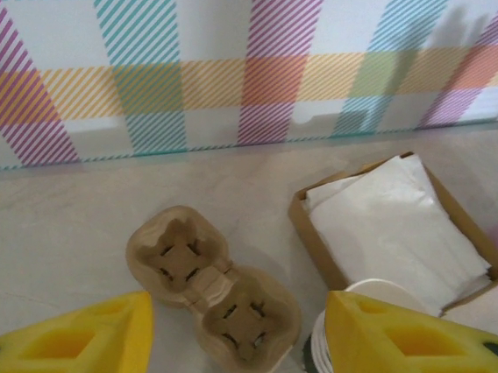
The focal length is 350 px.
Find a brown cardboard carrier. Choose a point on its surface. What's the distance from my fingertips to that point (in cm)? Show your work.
Where the fingertips would meet: pixel (239, 310), depth ≈ 9.3 cm
Brown cardboard carrier: pixel (247, 317), depth ≈ 41.0 cm
Ahead = object depth - fingertip depth = 41.0 - 9.3 = 31.7 cm
Right of the fingertips ≈ 1.3 cm
Down from the fingertips ≈ 12.8 cm
Straight-line distance = √(ahead² + right² + down²) = √(31.7² + 1.3² + 12.8²) = 34.2 cm
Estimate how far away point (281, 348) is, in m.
0.36
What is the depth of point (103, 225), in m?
0.49
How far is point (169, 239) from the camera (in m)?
0.44
